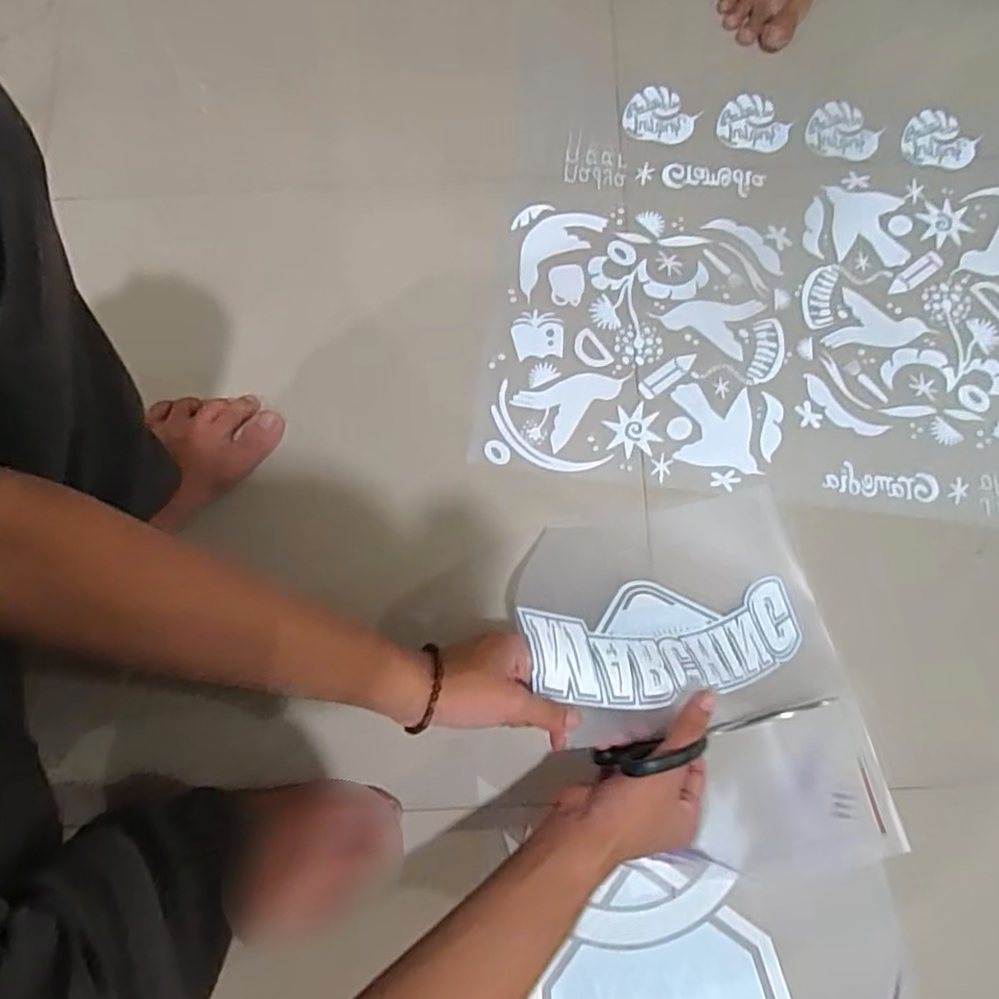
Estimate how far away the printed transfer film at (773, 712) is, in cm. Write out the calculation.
Edges: (626, 518), (761, 872)
Real span ≈ 30.5 cm
Span in the image = sqrt((761 - 626)^2 + (872 - 518)^2) = 379 px
Focal length ≈ 660 px
Depth = focal length * real span / span in the image = 660 * 30.5 / 379 = 53.1 cm
